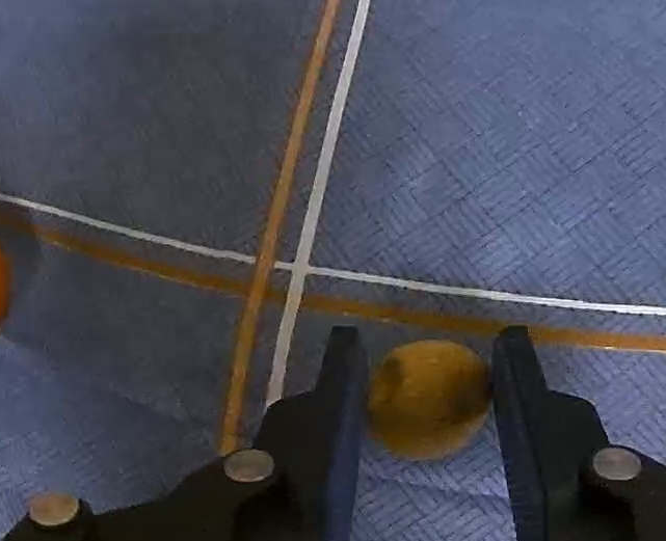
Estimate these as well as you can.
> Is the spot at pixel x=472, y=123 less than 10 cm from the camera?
nope
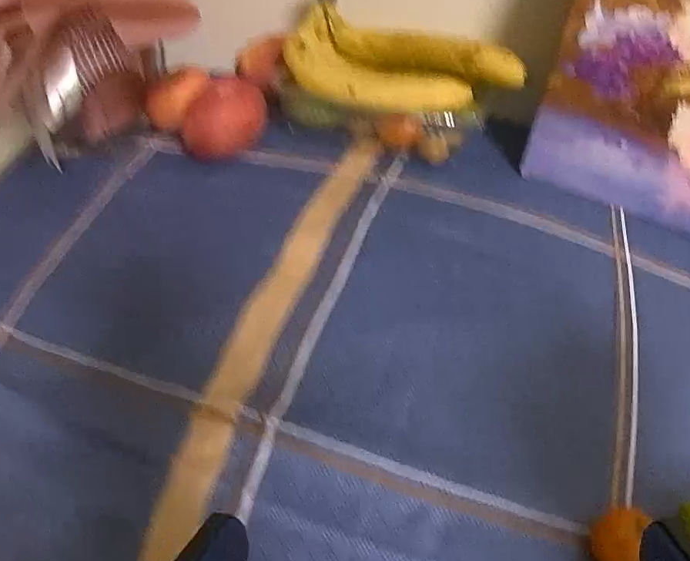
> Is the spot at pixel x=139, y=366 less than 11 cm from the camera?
nope
